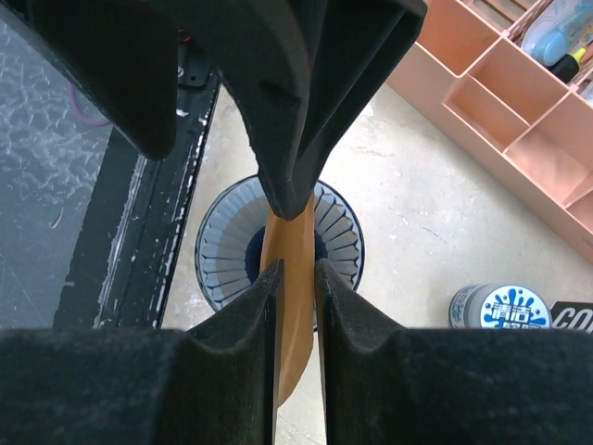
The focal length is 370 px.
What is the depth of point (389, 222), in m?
0.402
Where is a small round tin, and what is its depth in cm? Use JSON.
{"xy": [488, 306], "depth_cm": 31.5}
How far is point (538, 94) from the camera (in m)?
0.348
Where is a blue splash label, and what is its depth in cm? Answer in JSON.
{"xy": [511, 308], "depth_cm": 31.4}
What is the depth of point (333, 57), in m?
0.096
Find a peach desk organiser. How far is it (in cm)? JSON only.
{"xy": [523, 122], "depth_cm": 35.1}
